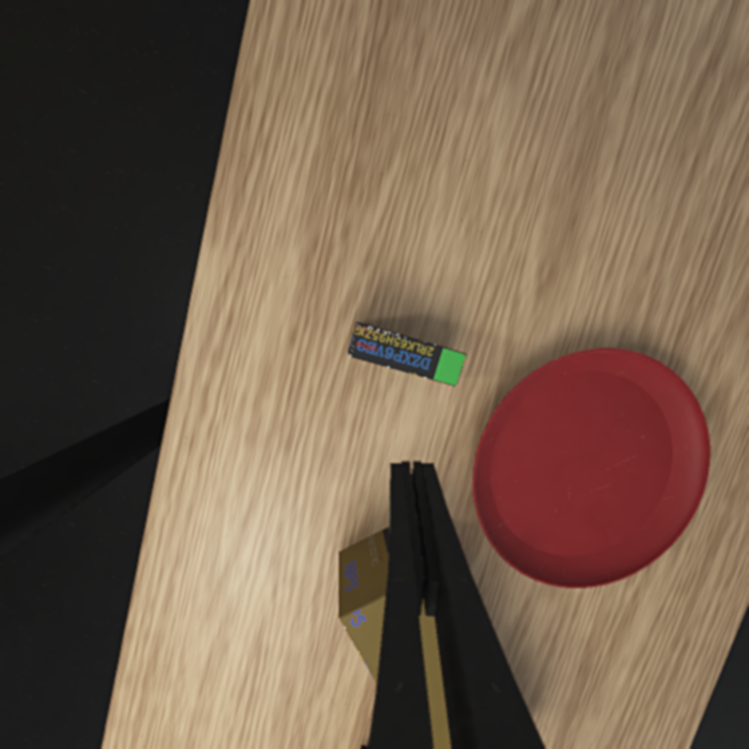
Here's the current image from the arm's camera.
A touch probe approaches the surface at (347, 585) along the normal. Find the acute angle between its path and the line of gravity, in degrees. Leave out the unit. 90
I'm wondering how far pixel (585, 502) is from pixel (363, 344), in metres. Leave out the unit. 0.22
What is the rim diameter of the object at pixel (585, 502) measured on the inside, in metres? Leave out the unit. 0.18
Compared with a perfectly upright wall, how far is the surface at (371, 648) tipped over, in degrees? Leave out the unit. 90
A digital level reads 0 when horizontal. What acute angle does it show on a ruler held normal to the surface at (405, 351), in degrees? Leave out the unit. 90
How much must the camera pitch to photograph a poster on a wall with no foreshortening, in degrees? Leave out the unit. 80
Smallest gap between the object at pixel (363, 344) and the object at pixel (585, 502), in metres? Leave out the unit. 0.04
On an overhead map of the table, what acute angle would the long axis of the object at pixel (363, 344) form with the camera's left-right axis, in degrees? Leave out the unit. 16
